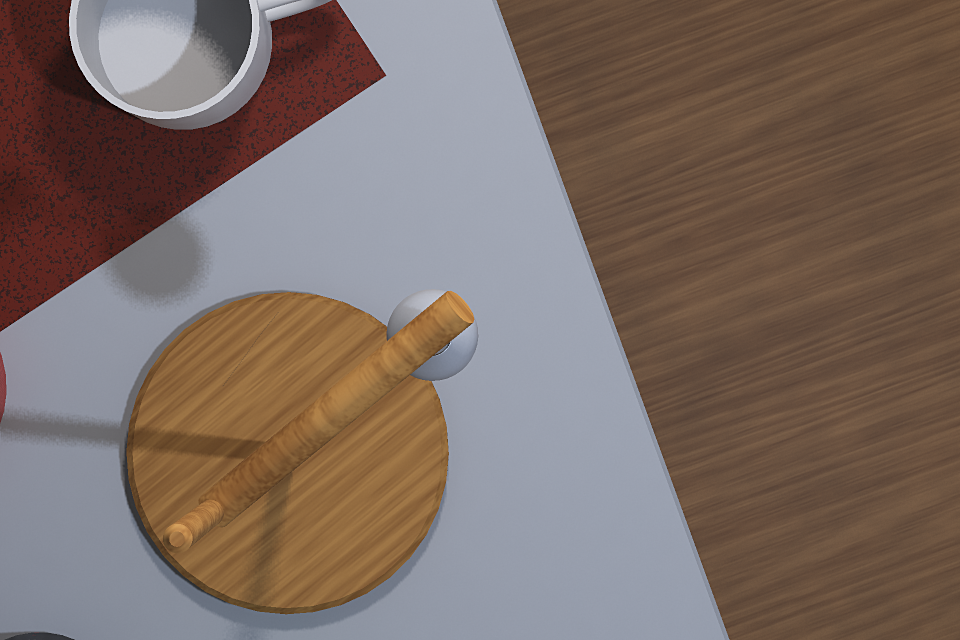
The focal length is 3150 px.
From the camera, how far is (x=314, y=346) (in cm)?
138.3

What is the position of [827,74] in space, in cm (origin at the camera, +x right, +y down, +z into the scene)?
(22.3, -15.7, 201.6)

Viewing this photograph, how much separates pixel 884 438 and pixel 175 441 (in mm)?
746

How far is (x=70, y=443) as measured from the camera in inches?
55.01

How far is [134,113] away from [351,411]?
377 millimetres

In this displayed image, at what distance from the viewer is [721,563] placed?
79.45 inches

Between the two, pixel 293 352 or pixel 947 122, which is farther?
pixel 947 122

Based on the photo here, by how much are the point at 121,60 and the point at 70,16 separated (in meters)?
0.079

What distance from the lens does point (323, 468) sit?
138.3cm

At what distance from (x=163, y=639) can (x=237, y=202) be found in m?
0.197

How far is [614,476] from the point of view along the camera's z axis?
55.02 inches

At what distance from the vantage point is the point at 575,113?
201.6 centimetres

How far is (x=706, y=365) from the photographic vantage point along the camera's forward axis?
2017 millimetres

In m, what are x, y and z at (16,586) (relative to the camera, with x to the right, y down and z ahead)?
(-0.206, 0.118, 1.398)

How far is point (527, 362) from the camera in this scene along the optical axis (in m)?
1.397

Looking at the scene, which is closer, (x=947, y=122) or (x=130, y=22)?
(x=130, y=22)

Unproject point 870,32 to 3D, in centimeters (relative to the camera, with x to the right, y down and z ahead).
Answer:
(25.0, -18.4, 201.6)

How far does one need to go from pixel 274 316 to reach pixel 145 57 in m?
0.128

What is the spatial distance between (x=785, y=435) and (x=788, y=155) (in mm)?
179

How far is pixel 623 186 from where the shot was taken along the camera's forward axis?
2.017m

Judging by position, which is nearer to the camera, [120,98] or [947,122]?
[120,98]
